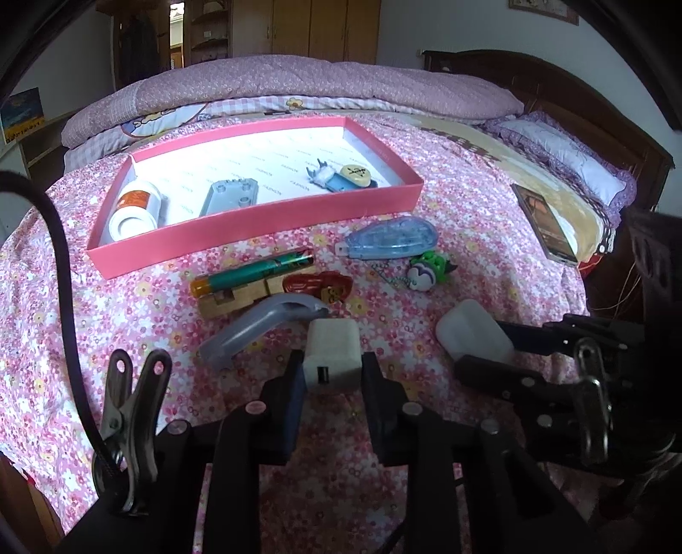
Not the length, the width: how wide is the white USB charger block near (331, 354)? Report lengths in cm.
The white USB charger block near (331, 354): about 2.5 cm.
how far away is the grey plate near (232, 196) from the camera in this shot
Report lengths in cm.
I'd estimate 20.0 cm.
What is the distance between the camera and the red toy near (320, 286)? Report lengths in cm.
15.4 cm or so.
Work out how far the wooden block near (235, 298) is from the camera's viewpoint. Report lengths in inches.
Looks like 5.6 in.
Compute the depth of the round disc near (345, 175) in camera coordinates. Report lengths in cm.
Depth: 22.8 cm.
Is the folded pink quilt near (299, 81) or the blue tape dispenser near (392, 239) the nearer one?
Should be the blue tape dispenser.
